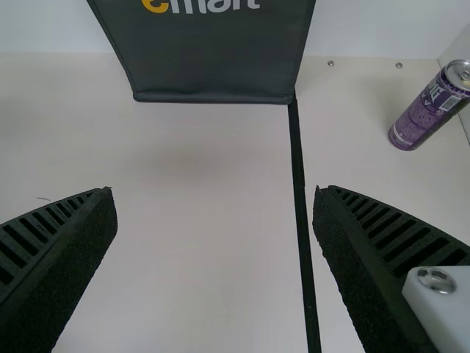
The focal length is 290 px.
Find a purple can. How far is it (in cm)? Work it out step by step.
Location: (444, 97)
Opposite edges: (421, 93), (448, 119)
Apparent size = √((448 − 421)² + (119 − 93)²) = 37 px
True size ≈ 5.3 cm
Distance = focal length × true size ÷ apparent size = 290 × 5.3 ÷ 37 = 41.5 cm
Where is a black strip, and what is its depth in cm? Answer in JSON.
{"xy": [312, 327], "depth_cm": 38.1}
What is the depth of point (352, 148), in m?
0.500
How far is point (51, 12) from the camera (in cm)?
50.6
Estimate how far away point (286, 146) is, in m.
0.498
